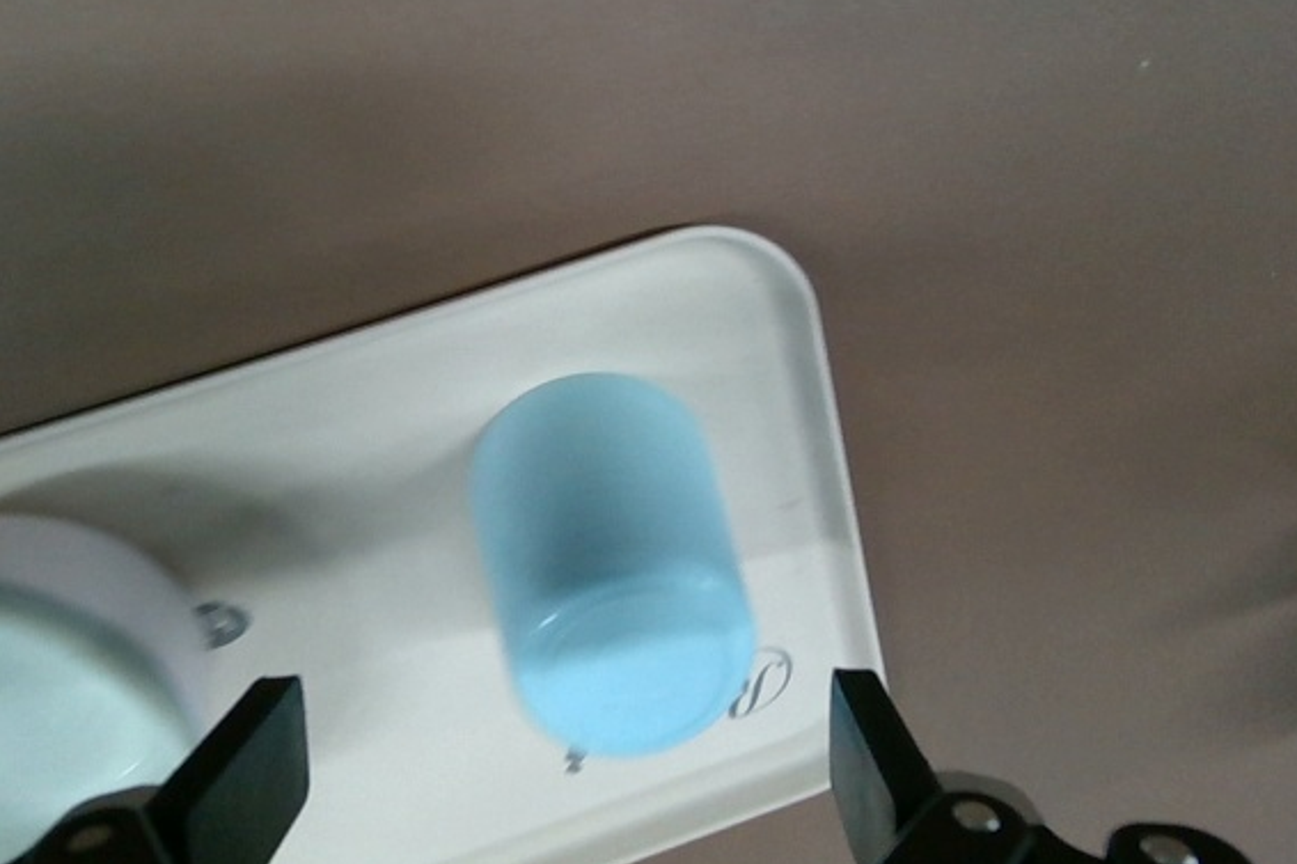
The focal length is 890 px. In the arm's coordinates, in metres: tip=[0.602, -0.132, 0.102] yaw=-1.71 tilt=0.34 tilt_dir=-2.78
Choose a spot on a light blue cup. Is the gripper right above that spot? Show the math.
Light blue cup: pixel (599, 503)
Where the gripper would land: (555, 587)
Offset right in the picture ≈ 0.012 m
Offset up in the picture ≈ 0.007 m
Picture right, in the arm's axes = (cos(yaw), sin(yaw)) = (cos(-1.71), sin(-1.71)) = (-0.139, -0.990)
Picture up, in the arm's axes = (-sin(yaw), cos(yaw)) = (0.990, -0.139)
Move = offset right × picture right + offset up × picture up = 0.012 × (-0.139, -0.990) + 0.007 × (0.990, -0.139) = (0.005, -0.013) m
Goal = tip + move = (0.602, -0.132) + (0.005, -0.013) = (0.607, -0.145) m
Distance to move = √(0.005² + (-0.013)²) = 0.014 m
Lined up (within 0.02 m)? 0.014 < 0.02, so yes
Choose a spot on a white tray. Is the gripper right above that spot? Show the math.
White tray: pixel (292, 480)
Where the gripper would land: (555, 587)
Offset right in the picture ≈ -0.070 m
Offset up in the picture ≈ -0.011 m, ignoring height (the point only appears above the landing spot because of the viewpoint)
Picture right, in the arm's axes = (cos(yaw), sin(yaw)) = (cos(-1.71), sin(-1.71)) = (-0.139, -0.990)
Picture up, in the arm's axes = (-sin(yaw), cos(yaw)) = (0.990, -0.139)
Move = offset right × picture right + offset up × picture up = -0.070 × (-0.139, -0.990) + (-0.011) × (0.990, -0.139) = (-0.001, 0.071) m
Goal = tip + move = (0.602, -0.132) + (-0.001, 0.071) = (0.601, -0.061) m
Distance to move = √((-0.001)² + 0.071²) = 0.071 m
Lined up (within 0.02 m)? 0.071 ≥ 0.02, so no
